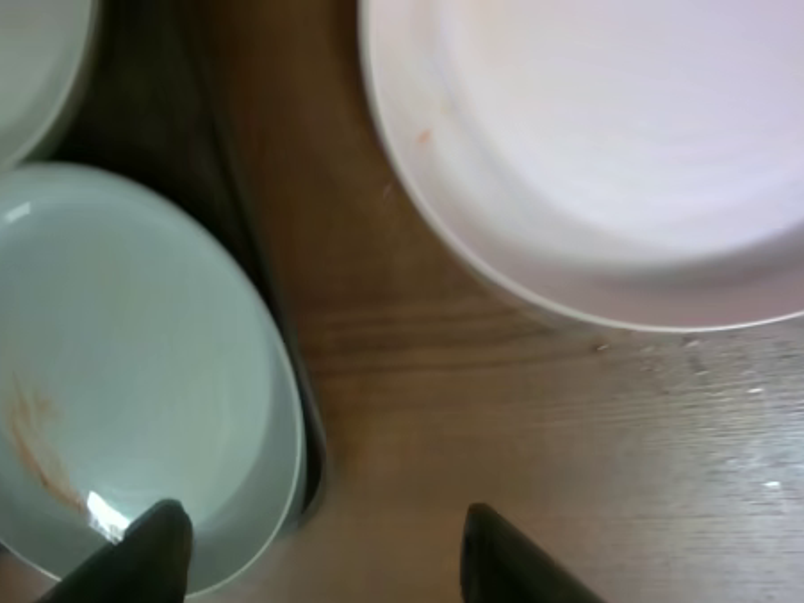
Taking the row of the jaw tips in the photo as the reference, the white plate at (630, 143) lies above it.
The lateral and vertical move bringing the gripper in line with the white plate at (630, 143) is 92 mm right and 47 mm up.
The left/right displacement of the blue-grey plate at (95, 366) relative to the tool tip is 101 mm left.
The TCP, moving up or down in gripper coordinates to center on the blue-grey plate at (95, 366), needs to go 54 mm down.
